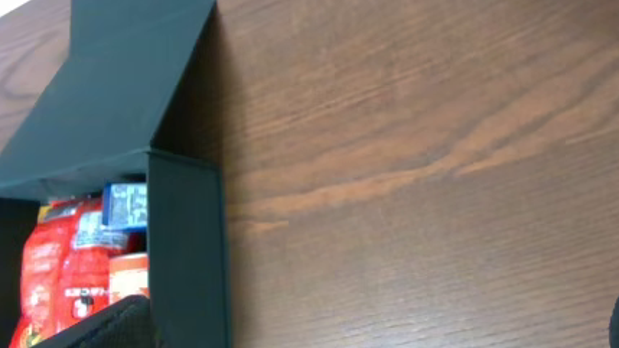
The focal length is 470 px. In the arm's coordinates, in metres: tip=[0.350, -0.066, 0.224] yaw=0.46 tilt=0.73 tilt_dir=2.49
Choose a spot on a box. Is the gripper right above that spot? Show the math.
Box: pixel (84, 145)
Going straight down, the gripper lands at: (508, 281)
Gap right in the picture ≈ -0.320 m
Gap up in the picture ≈ 0.100 m
Picture right, in the arm's axes = (cos(yaw), sin(yaw)) = (cos(0.46), sin(0.46)) = (0.896, 0.444)
Picture up, in the arm's axes = (-sin(yaw), cos(yaw)) = (-0.444, 0.896)
Move = gap right × picture right + gap up × picture up = -0.320 × (0.896, 0.444) + 0.100 × (-0.444, 0.896) = (-0.331, -0.052) m
New position = tip + move = (0.350, -0.066) + (-0.331, -0.052) = (0.019, -0.118) m
Length of the move = √((-0.331)² + (-0.052)²) = 0.335 m
Lined up (within 0.02 m)? 0.335 ≥ 0.02, so no
